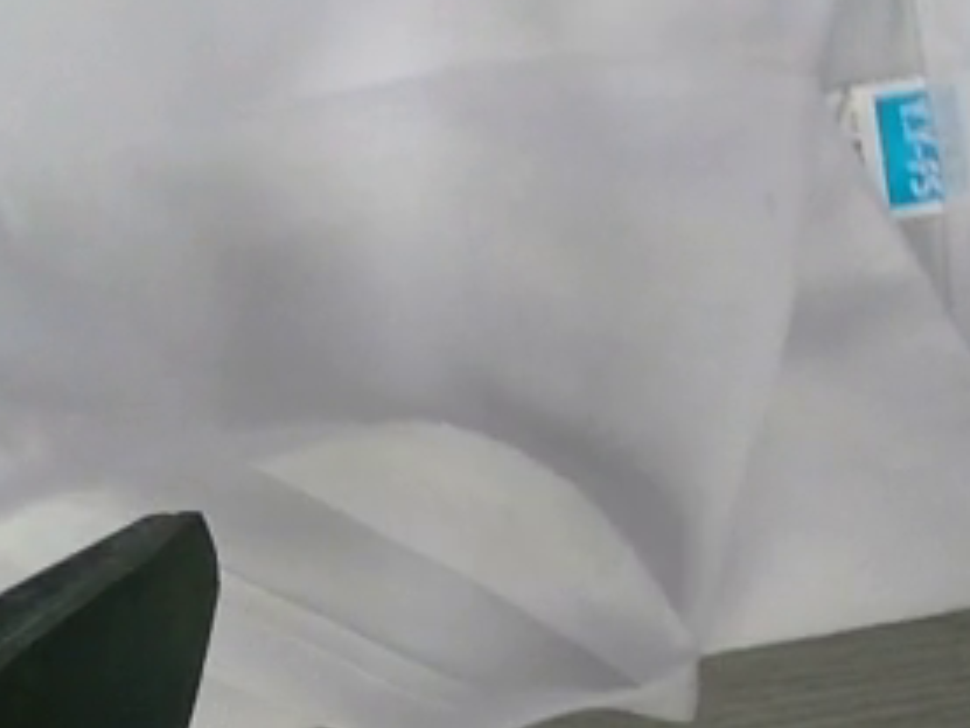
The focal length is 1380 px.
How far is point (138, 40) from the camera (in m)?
0.244
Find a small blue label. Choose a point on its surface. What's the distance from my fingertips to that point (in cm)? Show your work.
Where the fingertips would meet: pixel (588, 577), depth ≈ 14.9 cm
Small blue label: pixel (901, 148), depth ≈ 25.1 cm
Forward = object depth − fingertip depth = 25.1 − 14.9 = 10.2 cm
Right of the fingertips ≈ 5.5 cm
Down from the fingertips ≈ -6.6 cm
Straight-line distance = √(forward² + right² + down²) = √(10.2² + 5.5² + (-6.6)²) = 13.3 cm
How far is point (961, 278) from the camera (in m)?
0.255
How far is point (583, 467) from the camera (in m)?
0.256
